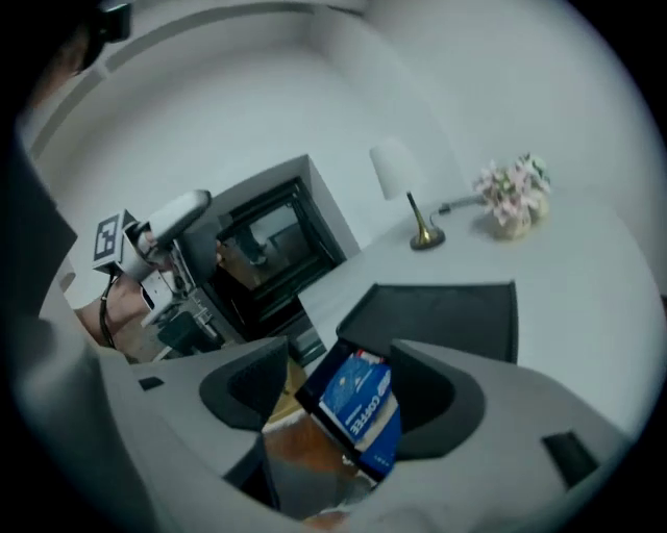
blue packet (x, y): (363, 408)
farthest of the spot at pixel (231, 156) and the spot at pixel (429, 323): The spot at pixel (231, 156)
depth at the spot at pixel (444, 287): 21.3 centimeters
